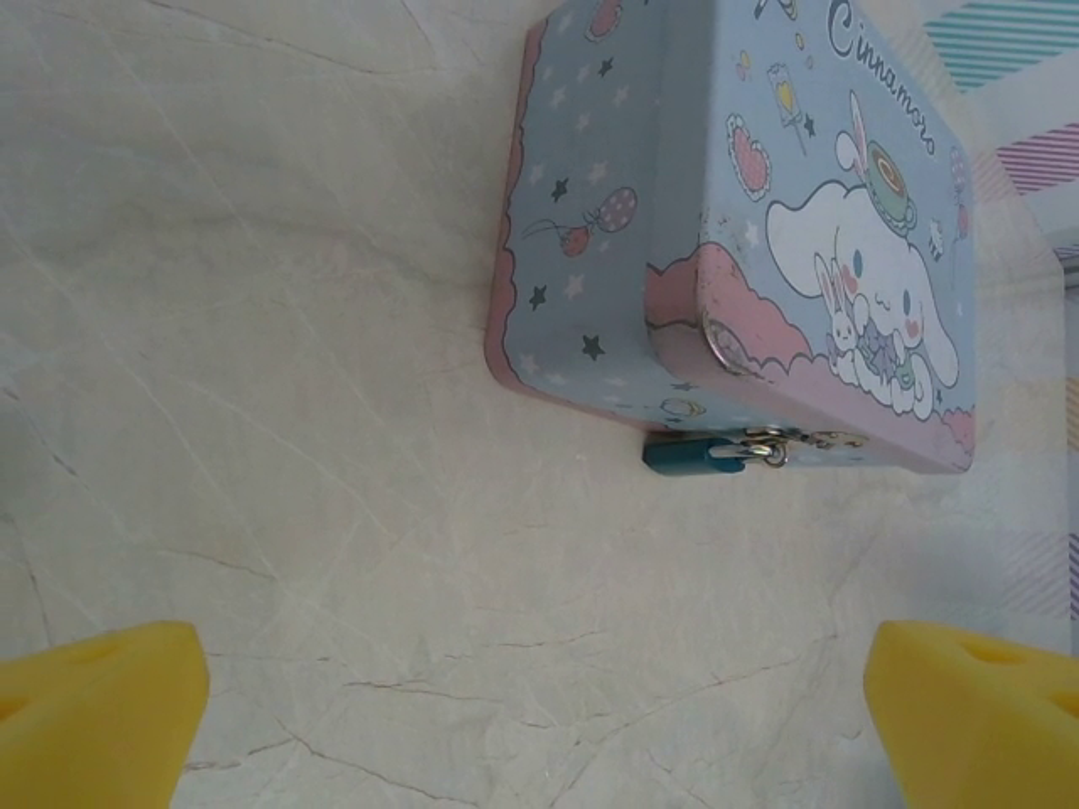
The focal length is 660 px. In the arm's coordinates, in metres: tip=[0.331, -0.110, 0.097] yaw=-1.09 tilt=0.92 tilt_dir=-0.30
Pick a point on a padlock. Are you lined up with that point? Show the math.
Padlock: pixel (690, 454)
Where the gripper would land if lowered vertically: (299, 600)
Error right in the picture ≈ 0.121 m
Error up in the picture ≈ 0.037 m
Picture right, in the arm's axes = (cos(yaw), sin(yaw)) = (cos(-1.09), sin(-1.09)) = (0.462, -0.887)
Picture up, in the arm's axes = (-sin(yaw), cos(yaw)) = (0.887, 0.462)
Move = error right × picture right + error up × picture up = 0.121 × (0.462, -0.887) + 0.037 × (0.887, 0.462) = (0.089, -0.090) m
Target = tip + move = (0.331, -0.110) + (0.089, -0.090) = (0.420, -0.200) m
Distance to move = √(0.089² + (-0.090)²) = 0.127 m
Lined up (within 0.02 m)? 0.127 ≥ 0.02, so no
